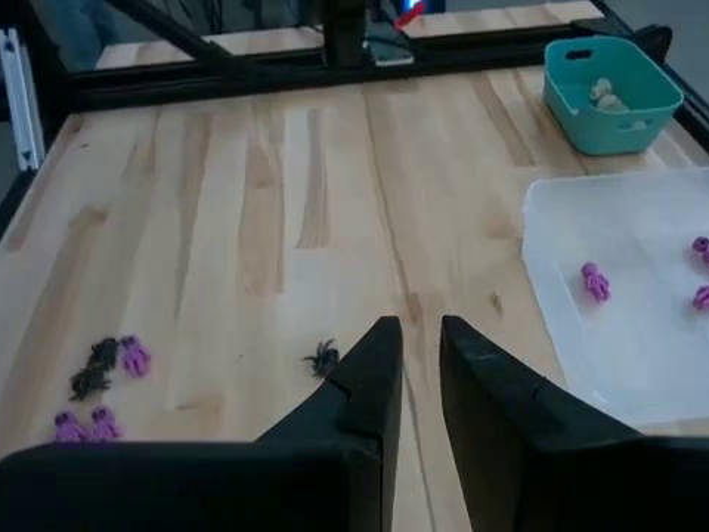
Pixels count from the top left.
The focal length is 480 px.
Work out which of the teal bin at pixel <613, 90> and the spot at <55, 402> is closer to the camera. spot at <55, 402>
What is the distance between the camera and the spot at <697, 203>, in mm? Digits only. 404
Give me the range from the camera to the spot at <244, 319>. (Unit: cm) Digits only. 39.4
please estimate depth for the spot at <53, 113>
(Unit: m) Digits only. 0.597
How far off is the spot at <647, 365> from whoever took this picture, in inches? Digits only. 13.2
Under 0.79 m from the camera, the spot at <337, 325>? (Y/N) Y
